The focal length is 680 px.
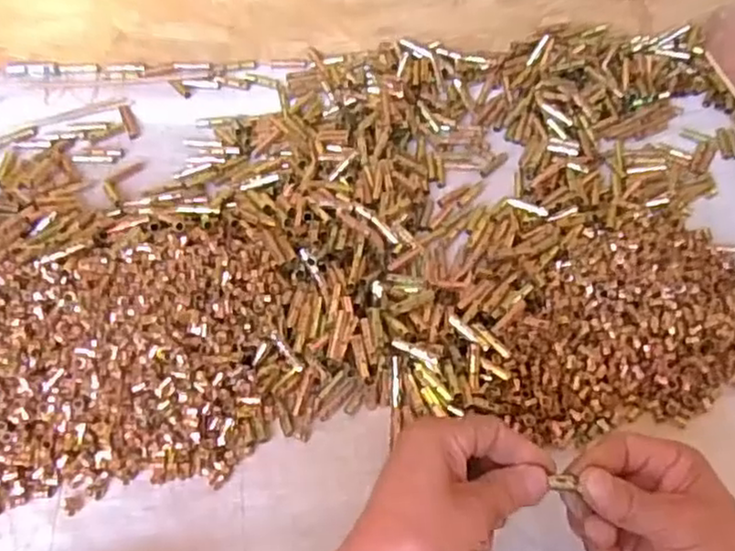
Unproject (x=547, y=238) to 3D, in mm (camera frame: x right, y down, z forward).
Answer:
(169, -35, 622)

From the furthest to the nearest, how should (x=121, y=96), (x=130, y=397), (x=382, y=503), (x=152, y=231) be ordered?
(x=121, y=96)
(x=152, y=231)
(x=130, y=397)
(x=382, y=503)

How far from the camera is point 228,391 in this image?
52.7cm

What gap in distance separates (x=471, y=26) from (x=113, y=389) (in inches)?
21.31

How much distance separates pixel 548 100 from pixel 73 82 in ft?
1.74

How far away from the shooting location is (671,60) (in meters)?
0.75

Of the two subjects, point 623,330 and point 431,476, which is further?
point 623,330

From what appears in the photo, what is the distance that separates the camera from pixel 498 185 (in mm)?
686

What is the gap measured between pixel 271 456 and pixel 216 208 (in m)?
0.25

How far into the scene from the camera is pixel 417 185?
684 millimetres

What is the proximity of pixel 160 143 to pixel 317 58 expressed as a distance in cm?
20.4

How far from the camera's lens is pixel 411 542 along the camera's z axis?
0.33 meters

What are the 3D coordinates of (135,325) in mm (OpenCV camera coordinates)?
(-179, 39, 542)

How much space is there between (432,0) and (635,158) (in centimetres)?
27.9

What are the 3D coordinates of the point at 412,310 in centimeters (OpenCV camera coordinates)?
(3.9, 2.9, 56.9)

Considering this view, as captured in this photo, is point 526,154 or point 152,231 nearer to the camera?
point 152,231

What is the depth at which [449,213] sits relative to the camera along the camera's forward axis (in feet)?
2.20

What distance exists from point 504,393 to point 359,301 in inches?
5.77

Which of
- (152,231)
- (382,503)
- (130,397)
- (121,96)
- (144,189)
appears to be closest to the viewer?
(382,503)

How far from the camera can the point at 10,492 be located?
0.50 meters

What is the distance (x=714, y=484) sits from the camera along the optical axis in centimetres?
38.5

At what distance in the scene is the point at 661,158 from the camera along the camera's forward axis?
696 mm

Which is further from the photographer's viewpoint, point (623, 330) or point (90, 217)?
point (90, 217)
